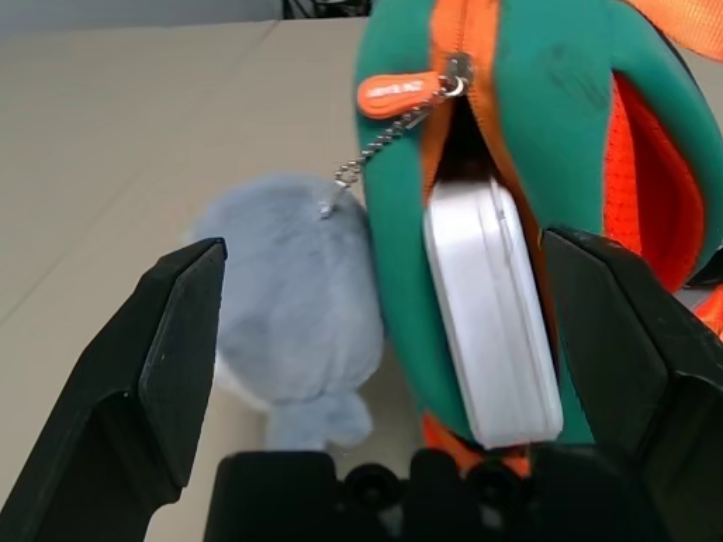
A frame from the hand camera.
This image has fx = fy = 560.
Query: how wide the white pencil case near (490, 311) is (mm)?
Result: Around 29 mm.
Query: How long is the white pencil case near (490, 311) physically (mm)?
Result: Around 87 mm.
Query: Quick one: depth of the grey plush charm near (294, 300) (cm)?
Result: Around 18.7 cm.
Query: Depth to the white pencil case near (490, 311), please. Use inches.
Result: Around 6.8 in.
